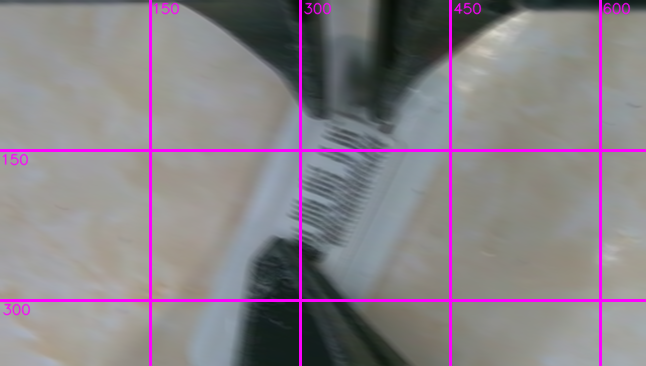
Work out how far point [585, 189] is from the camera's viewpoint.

16.9cm.

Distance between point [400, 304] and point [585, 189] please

7.4cm.

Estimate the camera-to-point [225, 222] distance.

19.3cm.

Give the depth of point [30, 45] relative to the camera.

19.0cm.

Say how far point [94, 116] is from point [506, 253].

15.5cm.

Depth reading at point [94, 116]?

19.2cm.

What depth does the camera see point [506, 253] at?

17.8cm.

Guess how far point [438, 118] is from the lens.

17.2cm.

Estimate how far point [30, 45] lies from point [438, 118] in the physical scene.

14.8cm.

